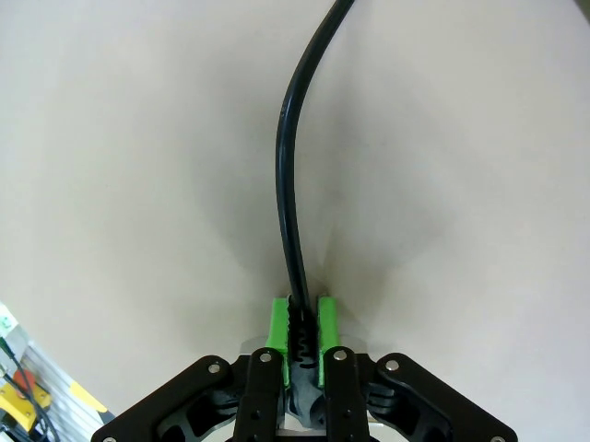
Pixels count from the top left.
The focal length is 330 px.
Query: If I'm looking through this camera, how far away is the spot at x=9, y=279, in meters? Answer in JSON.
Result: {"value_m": 0.164}
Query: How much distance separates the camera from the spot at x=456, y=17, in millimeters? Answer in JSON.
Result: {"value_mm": 112}
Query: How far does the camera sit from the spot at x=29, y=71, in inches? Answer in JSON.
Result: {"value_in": 4.9}
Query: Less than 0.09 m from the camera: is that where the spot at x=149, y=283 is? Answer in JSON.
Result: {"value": false}
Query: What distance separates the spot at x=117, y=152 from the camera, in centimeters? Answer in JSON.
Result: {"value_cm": 13.7}
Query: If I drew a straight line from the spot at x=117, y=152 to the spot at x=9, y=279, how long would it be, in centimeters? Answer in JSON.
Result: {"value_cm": 13.3}
